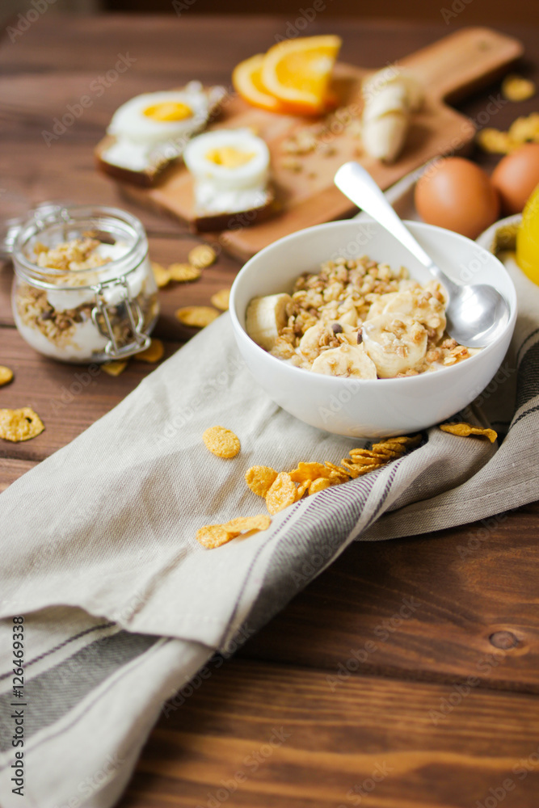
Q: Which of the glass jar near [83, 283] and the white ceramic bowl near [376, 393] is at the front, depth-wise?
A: the white ceramic bowl
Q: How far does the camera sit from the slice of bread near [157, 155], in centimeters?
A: 76.1 cm
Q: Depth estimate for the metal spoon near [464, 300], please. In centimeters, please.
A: 56.6 cm
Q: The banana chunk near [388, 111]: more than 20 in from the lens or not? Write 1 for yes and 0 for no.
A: 1
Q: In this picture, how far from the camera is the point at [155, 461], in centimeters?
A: 54.2 cm
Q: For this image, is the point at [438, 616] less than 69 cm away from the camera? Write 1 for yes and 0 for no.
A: 1
